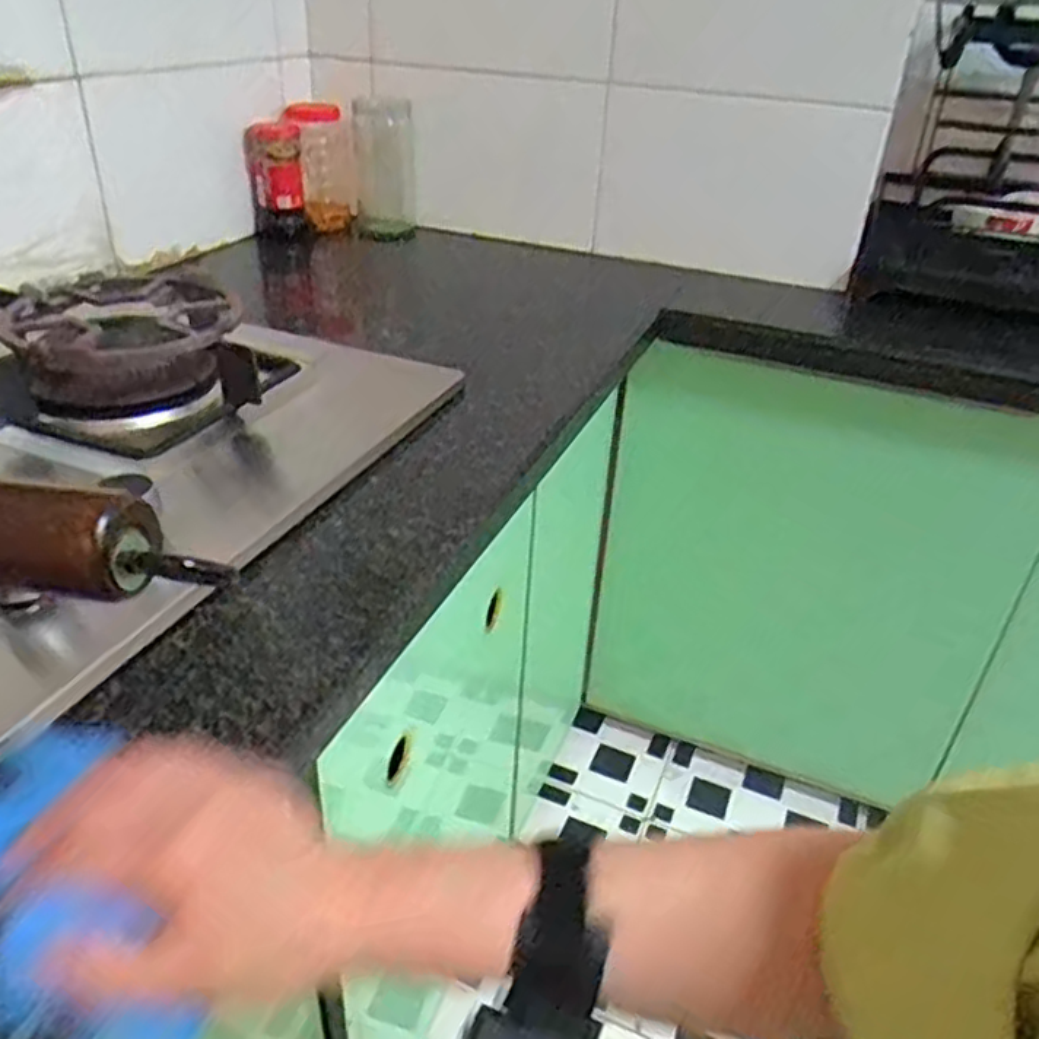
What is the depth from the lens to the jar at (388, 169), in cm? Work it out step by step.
Opposite edges: (380, 97), (389, 240)
Actual size parallel to the image plane: about 20.1 cm
Size in the image = sqrt((389 - 380)^2 + (240 - 97)^2) = 143 px
Focal length: about 850 px
Depth = focal length * actual size / size in the image = 850 * 20.1 / 143 = 119.5 cm
